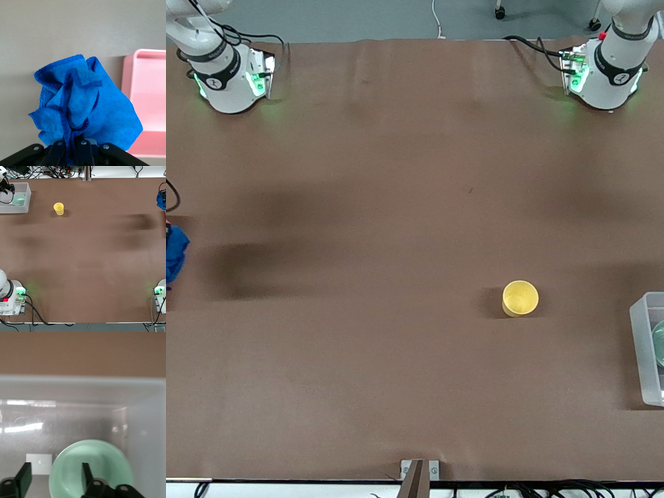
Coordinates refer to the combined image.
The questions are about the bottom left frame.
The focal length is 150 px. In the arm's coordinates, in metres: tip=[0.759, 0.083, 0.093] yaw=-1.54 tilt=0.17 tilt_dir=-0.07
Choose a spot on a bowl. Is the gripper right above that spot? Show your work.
Bowl: pixel (105, 467)
Where the gripper would land: (58, 462)
Error right in the image ≈ 0.081 m
Error up in the image ≈ -0.014 m
Image right, in the arm's axes = (cos(yaw), sin(yaw)) = (cos(-1.54), sin(-1.54)) = (0.031, -1.000)
Image up, in the arm's axes = (-sin(yaw), cos(yaw)) = (1.000, 0.031)
Move = error right * image right + error up * image up = 0.081 * (0.031, -1.000) + (-0.014) * (1.000, 0.031) = (-0.011, -0.081) m
New position = tip + move = (0.759, 0.083) + (-0.011, -0.081) = (0.748, 0.002) m
Length of the move = sqrt((-0.011)^2 + (-0.081)^2) = 0.082 m
Lined up (within 0.02 m)? 0.082 >= 0.02, so no
